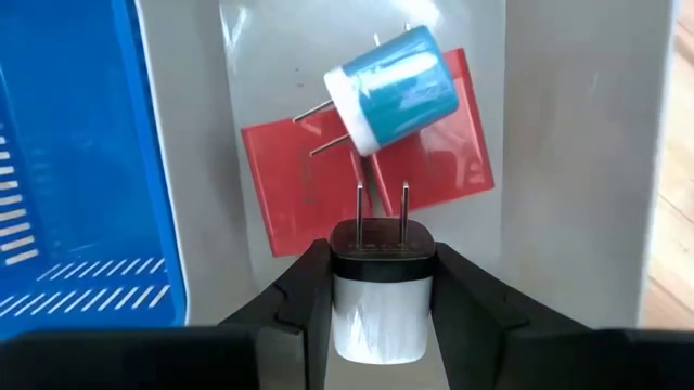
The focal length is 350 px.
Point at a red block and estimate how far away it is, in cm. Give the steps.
Position in the image: (305, 184)
Edges: (257, 194), (361, 170)
Size in pixels = √((361 − 257)² + (194 − 170)²) = 107 px
Real size ≈ 4.3 cm
Depth = focal length × real size ÷ size in pixels = 350 × 4.3 ÷ 107 = 14.1 cm
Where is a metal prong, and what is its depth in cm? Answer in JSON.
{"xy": [403, 239], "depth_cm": 9.7}
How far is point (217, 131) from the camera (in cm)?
14.7
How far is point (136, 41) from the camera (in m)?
0.106
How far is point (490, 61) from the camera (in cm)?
15.4
